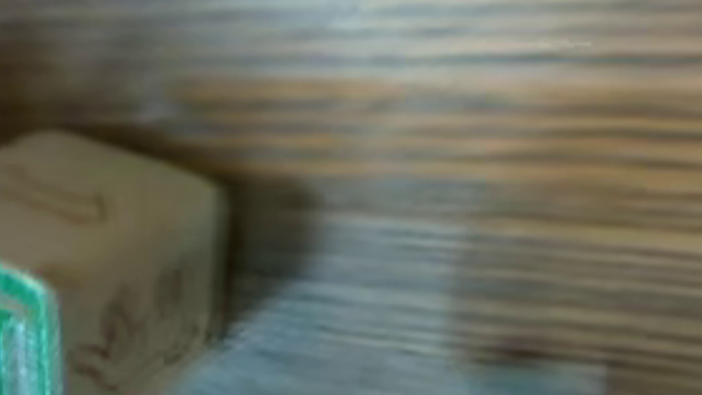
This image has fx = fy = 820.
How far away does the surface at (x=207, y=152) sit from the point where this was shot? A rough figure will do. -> About 0.11 m from the camera.
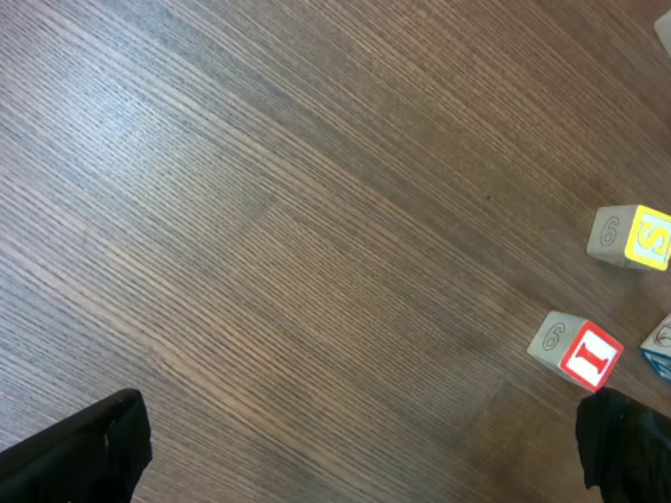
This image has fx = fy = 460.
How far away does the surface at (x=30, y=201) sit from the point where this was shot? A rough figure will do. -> About 0.22 m from the camera.
